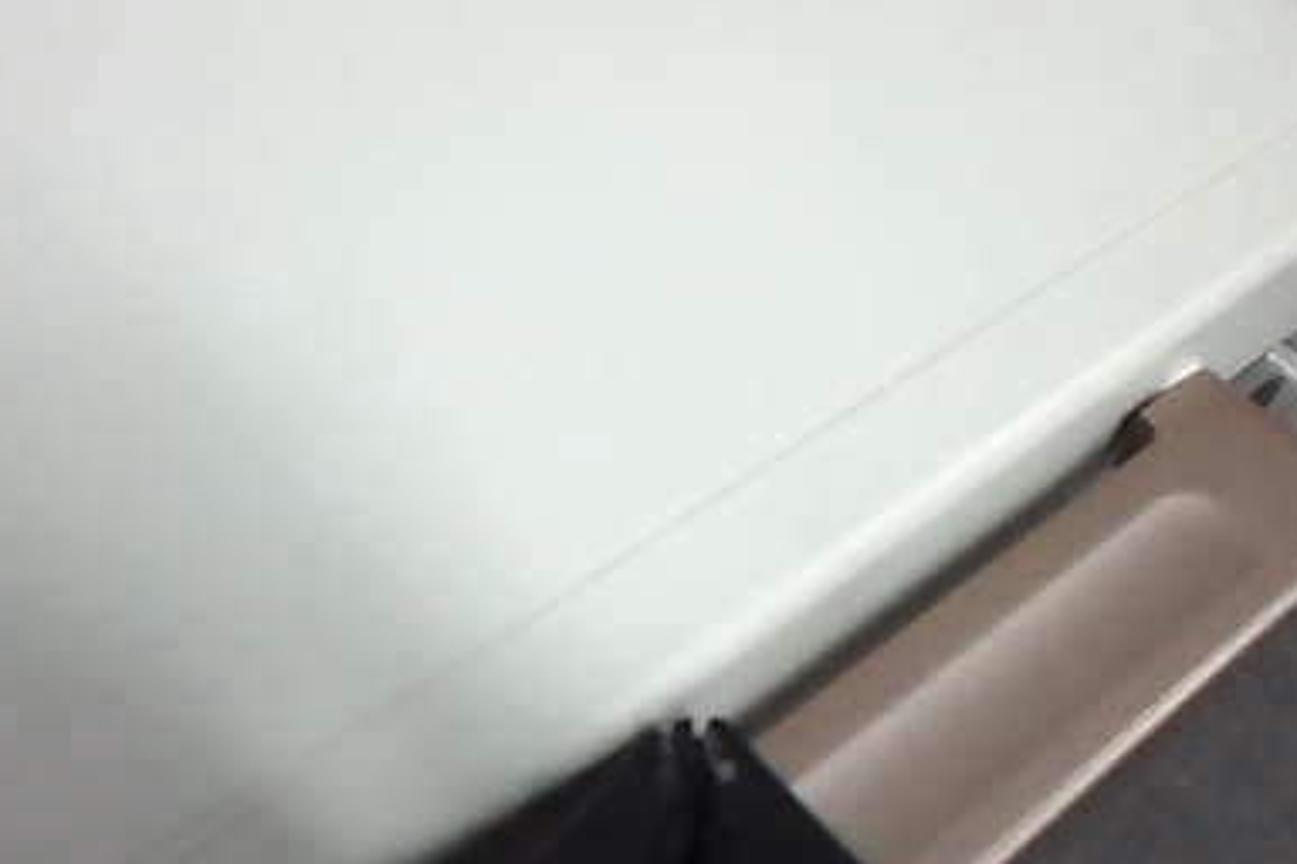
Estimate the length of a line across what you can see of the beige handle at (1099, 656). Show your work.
Real span ≈ 2.3 cm
Opposite edges: (1007, 552), (1160, 724)
Span in the image = √((1160 − 1007)² + (724 − 552)²) = 230 px
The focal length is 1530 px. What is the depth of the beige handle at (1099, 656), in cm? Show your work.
Depth = focal length × real span / span in the image = 1530 × 2.3 / 230 = 15.3 cm
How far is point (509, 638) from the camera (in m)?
0.137
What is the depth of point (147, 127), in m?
0.172
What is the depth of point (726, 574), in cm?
14.3
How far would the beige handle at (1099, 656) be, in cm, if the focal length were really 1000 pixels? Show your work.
Depth = focal length × real span / span in the image = 1000 × 2.3 / 230 = 10.0 cm
